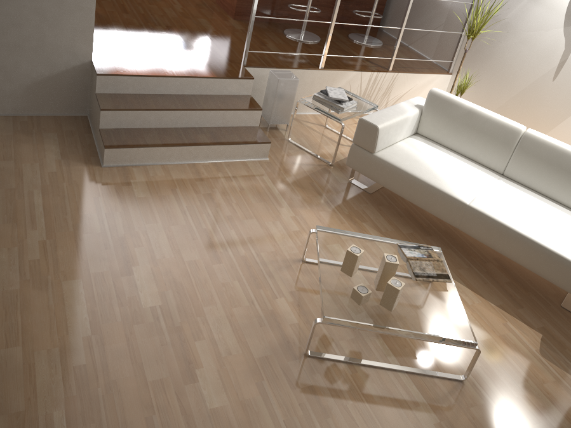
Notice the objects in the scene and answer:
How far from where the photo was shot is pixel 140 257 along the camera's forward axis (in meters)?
3.05

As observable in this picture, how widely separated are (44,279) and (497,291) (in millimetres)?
2539

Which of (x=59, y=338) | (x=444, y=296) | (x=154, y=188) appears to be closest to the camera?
(x=59, y=338)

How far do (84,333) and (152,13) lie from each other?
11.7 feet

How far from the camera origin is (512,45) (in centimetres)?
482

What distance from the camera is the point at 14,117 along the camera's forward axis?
3.92 metres

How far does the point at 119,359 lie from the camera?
2.52 meters

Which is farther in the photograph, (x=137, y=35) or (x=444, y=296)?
(x=137, y=35)

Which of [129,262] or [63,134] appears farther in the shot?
[63,134]

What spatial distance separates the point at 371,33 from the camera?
6166mm

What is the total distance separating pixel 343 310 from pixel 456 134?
76.0 inches

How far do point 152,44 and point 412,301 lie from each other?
297 centimetres

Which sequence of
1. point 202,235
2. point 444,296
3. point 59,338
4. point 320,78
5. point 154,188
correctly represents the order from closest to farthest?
1. point 59,338
2. point 444,296
3. point 202,235
4. point 154,188
5. point 320,78

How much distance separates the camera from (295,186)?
3.97 m

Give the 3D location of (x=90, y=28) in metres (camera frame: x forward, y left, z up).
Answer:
(3.79, 1.39, 1.31)

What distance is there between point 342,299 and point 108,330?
42.6 inches

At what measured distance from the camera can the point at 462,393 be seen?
110 inches

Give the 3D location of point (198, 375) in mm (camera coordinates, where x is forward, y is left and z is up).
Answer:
(2541, 376, -684)

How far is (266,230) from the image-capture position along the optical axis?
137 inches

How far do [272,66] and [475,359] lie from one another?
111 inches

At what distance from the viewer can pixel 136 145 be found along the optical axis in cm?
368

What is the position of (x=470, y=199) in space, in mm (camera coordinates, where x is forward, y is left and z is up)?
(3536, -1162, 97)
